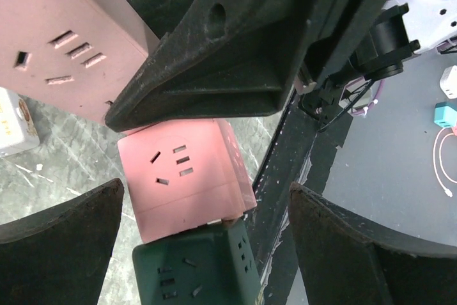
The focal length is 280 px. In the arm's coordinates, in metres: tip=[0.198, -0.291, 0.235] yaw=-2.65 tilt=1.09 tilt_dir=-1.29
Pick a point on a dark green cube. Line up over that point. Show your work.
Dark green cube: at (195, 269)
Going straight down, the gripper lands at: (205, 185)
Gap right in the image ≈ -0.006 m
Gap up in the image ≈ -0.041 m
Image right, in the arm's axes = (cos(yaw), sin(yaw)) = (cos(-2.65), sin(-2.65)) = (-0.882, -0.472)
Image up, in the arm's axes = (-sin(yaw), cos(yaw)) = (0.472, -0.882)
Move = gap right × image right + gap up × image up = -0.006 × (-0.882, -0.472) + (-0.041) × (0.472, -0.882) = (-0.014, 0.039) m
Target = tip + move = (0.198, -0.291) + (-0.014, 0.039) = (0.184, -0.252) m
Length of the move = √((-0.014)² + 0.039²) = 0.041 m
Already lined up (within 0.02 m)? 0.041 ≥ 0.02, so no
